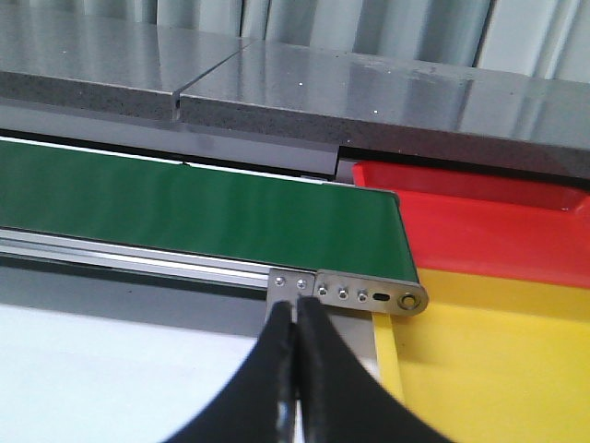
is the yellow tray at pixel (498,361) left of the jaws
No
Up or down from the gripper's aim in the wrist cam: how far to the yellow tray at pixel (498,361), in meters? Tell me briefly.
You need 0.165 meters down.
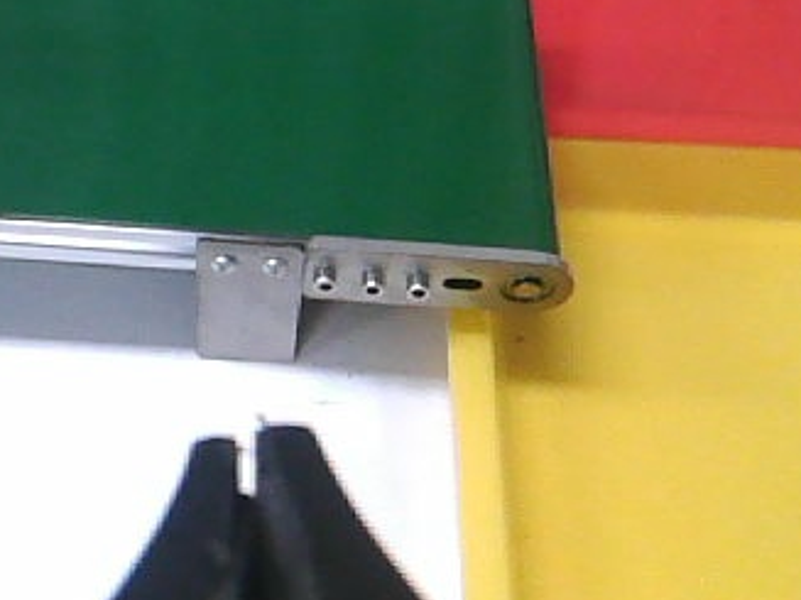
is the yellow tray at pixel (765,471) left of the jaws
No
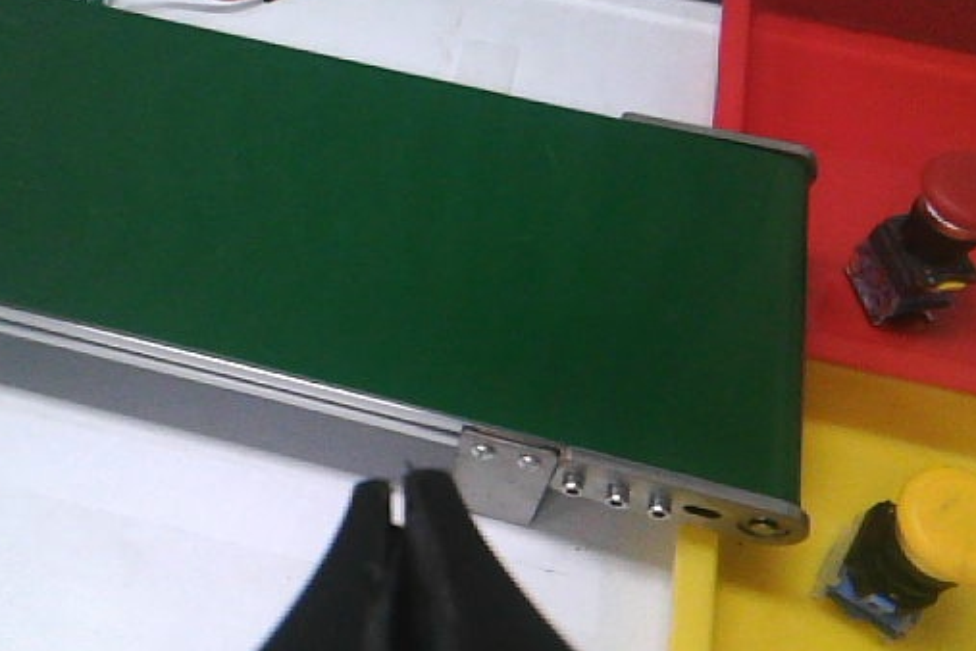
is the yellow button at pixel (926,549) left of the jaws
No
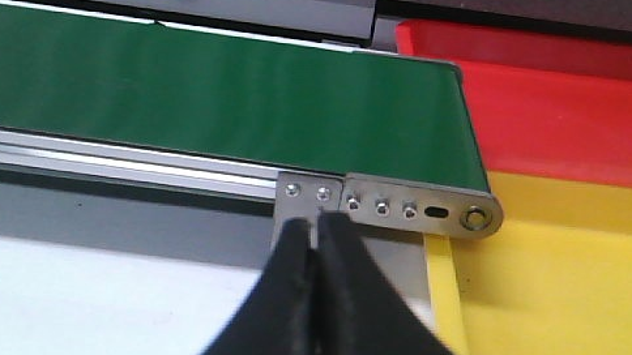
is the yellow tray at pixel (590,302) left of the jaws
No
